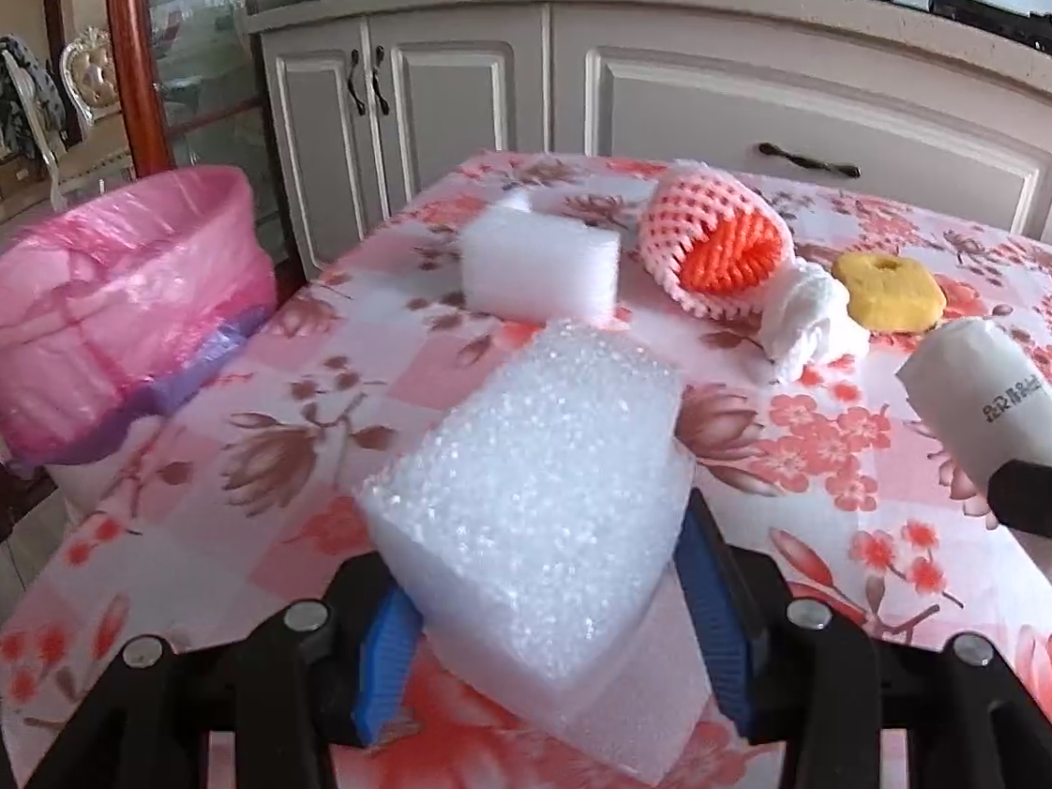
[request] If the white foam block seen at (526, 264) started tipping sideways toward the yellow sponge seen at (896, 298), which side of the white foam block seen at (526, 264), left or right as the camera sees it, would need a brace?
[reply] Right
[request] Looking at the front of a transparency of this image, is the yellow sponge seen at (896, 298) on the left or right of the white foam block seen at (526, 264)?
[reply] Right
